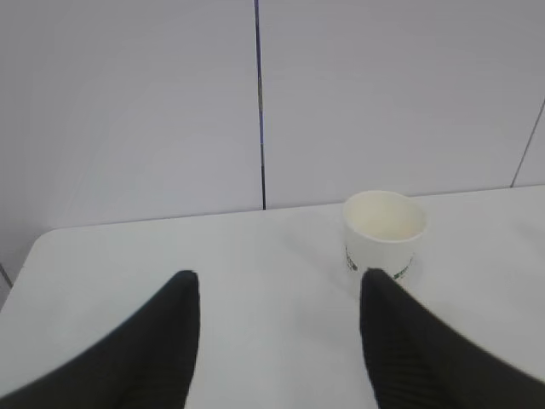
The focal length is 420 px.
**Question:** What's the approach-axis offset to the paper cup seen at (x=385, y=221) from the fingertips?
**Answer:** approx. 36.5 cm

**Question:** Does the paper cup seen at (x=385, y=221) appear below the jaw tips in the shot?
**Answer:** no

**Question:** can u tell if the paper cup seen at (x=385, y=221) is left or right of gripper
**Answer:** right

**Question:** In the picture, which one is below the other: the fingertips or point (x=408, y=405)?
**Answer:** point (x=408, y=405)

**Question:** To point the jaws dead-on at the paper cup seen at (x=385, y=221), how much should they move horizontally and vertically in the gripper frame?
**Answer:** right: 12.9 cm / down: 14.0 cm

